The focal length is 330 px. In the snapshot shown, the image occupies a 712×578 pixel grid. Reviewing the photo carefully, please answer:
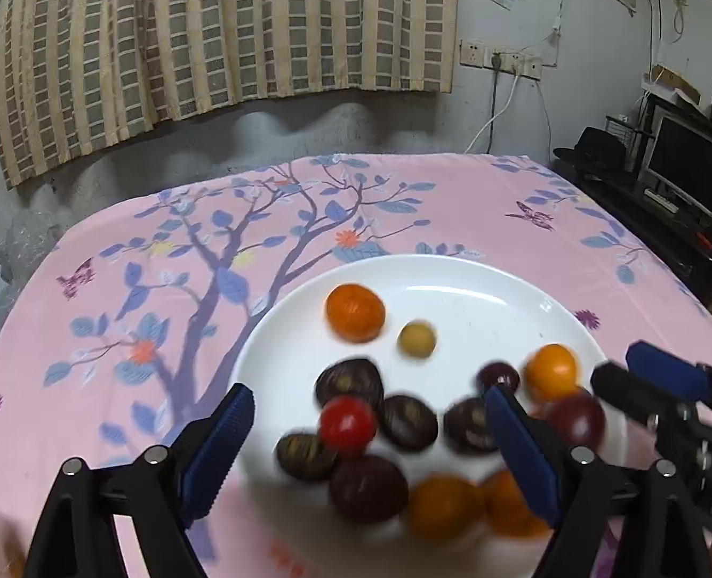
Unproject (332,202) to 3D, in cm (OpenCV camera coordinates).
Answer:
(-3.0, -10.9, 40.1)

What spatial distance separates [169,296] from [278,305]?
0.136 metres

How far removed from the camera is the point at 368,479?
5.14 inches

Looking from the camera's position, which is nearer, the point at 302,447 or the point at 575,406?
the point at 575,406

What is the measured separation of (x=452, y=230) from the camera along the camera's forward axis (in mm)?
366

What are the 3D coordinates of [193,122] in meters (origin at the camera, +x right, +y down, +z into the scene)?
(-0.458, -0.472, 0.757)

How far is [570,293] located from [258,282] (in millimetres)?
308

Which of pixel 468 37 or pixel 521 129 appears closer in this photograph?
pixel 468 37

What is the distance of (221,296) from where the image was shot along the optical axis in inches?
11.19

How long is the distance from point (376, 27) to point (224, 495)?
86.2cm

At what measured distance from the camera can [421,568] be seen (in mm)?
117

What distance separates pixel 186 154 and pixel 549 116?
1244mm

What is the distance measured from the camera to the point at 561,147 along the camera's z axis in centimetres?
102.7

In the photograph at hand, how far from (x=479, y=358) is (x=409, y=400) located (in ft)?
0.268

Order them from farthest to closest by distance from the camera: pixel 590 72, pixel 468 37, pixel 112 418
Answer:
1. pixel 590 72
2. pixel 468 37
3. pixel 112 418

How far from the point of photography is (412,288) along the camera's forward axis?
27.3 cm

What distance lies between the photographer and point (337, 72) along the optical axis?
0.750 m

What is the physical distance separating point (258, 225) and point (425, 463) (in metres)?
0.308

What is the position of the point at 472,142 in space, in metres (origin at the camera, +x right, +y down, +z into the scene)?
(0.388, -0.498, 0.979)

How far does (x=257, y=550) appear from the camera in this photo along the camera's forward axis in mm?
130

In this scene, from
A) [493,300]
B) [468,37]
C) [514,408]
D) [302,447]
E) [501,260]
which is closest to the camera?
[514,408]

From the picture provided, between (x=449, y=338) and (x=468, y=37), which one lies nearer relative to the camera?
(x=449, y=338)

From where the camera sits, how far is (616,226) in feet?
1.184
